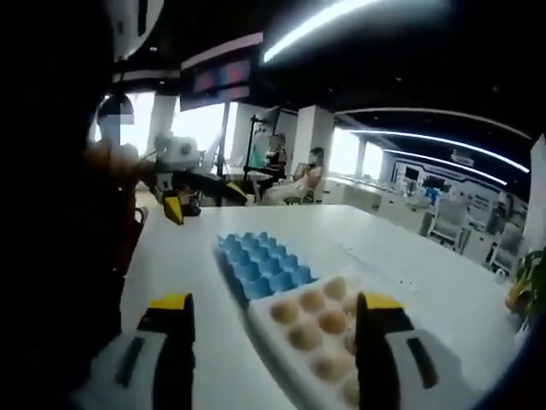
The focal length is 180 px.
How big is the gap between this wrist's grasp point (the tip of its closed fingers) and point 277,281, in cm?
19.4

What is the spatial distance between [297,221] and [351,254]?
0.939 feet

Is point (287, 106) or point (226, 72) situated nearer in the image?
point (226, 72)

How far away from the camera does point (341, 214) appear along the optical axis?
918 mm

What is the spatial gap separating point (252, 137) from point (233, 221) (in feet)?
5.304

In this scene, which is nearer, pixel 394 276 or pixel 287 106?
pixel 394 276

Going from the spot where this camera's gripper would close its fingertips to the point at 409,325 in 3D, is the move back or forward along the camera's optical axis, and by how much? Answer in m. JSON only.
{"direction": "back", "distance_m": 0.076}

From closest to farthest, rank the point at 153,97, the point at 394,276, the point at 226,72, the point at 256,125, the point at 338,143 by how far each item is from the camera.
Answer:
the point at 394,276 → the point at 226,72 → the point at 256,125 → the point at 153,97 → the point at 338,143

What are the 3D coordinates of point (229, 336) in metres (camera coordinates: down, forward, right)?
(0.176, 0.200, -0.065)

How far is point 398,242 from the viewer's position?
2.023 ft

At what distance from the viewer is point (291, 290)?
273 millimetres

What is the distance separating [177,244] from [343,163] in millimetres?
5526

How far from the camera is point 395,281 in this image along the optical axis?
356 mm

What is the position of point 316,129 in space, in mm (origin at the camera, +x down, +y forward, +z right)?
(-2044, 4090, 1039)

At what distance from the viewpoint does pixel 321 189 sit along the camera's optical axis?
3.983 meters

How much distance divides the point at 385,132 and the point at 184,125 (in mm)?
5659

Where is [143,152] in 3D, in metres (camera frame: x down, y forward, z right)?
(-1.402, 3.281, -3.171)

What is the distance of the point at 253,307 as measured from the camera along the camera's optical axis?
0.231m

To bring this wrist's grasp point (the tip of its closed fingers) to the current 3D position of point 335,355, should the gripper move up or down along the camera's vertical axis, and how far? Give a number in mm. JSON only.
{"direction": "down", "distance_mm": 117}

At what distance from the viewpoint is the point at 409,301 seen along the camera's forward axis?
0.274 metres

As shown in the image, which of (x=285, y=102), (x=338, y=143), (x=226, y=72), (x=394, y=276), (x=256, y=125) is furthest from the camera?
(x=338, y=143)

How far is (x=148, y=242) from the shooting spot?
0.386 m

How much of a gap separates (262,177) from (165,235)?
188.2 centimetres

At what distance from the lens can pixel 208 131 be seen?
150.97 inches

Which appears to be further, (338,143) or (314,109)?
(338,143)

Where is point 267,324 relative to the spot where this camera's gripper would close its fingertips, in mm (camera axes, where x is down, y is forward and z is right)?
(95, 76, -22)

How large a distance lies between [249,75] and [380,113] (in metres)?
4.446
